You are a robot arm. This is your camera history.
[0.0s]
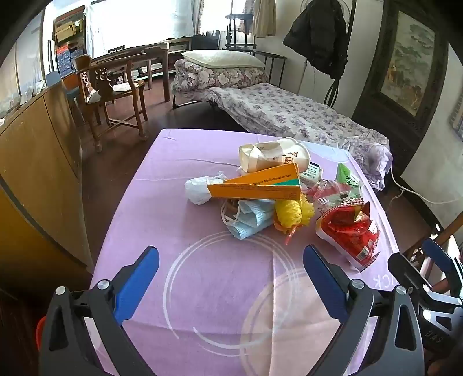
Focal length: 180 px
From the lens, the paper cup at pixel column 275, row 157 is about 8.9 inches away.
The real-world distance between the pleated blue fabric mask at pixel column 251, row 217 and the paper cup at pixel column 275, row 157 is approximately 3.4 inches.
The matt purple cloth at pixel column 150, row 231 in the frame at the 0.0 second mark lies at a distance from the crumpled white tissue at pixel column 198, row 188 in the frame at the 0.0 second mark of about 3.4 inches.
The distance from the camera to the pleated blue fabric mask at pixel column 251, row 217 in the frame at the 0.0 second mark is 7.8 inches.
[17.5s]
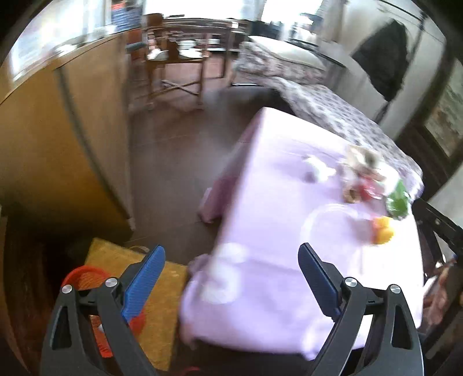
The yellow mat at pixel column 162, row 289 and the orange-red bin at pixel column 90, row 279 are 8.2 inches apart.
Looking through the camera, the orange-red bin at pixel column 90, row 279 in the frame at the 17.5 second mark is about 11.6 inches away.
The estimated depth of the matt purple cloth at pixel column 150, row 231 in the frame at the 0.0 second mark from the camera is 8.2 inches.
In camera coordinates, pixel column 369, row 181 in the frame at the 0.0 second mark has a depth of 23.3 inches.
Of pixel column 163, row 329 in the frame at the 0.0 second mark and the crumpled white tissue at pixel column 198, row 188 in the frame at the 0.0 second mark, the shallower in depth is pixel column 163, row 329 in the frame at the 0.0 second mark.
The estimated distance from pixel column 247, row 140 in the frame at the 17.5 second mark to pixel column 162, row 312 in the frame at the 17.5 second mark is 21.3 inches.
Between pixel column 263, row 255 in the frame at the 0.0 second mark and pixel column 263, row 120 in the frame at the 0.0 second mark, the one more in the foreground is pixel column 263, row 255 in the frame at the 0.0 second mark.
